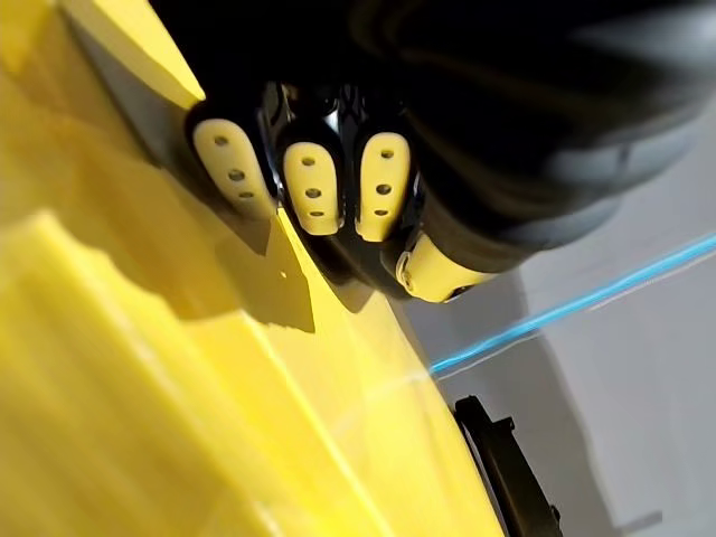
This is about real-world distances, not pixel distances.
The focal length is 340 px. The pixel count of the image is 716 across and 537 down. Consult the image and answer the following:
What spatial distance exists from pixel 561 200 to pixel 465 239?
0.02 metres

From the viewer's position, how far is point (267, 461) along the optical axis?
0.07m

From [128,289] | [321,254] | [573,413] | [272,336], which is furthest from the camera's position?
[573,413]

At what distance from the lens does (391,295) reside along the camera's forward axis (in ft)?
0.55

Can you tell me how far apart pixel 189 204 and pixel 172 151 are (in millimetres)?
15

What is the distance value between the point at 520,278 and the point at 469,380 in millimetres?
282

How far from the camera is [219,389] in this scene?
6.5cm

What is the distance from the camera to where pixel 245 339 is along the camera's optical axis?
75 mm

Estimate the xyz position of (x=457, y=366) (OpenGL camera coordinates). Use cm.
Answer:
(21.2, -22.5, -82.7)

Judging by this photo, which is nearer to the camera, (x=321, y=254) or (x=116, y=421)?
(x=116, y=421)

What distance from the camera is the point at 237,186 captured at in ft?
0.28

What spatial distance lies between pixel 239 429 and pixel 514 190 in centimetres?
6.9

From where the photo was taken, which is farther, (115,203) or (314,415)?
(314,415)

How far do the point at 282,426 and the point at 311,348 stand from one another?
2.8cm

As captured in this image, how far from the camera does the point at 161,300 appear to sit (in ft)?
0.20

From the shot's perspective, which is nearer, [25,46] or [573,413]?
[25,46]

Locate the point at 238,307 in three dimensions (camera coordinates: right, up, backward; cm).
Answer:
(-3.0, -0.7, -7.7)

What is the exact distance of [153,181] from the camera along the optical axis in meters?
0.07

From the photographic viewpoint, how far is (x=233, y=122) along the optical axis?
2.75 inches

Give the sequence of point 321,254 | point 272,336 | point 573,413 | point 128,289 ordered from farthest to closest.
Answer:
point 573,413 > point 321,254 > point 272,336 > point 128,289

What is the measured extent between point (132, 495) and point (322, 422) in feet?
0.13

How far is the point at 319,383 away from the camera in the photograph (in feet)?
0.31

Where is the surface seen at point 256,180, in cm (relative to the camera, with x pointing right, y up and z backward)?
(-2.9, 2.4, -8.4)
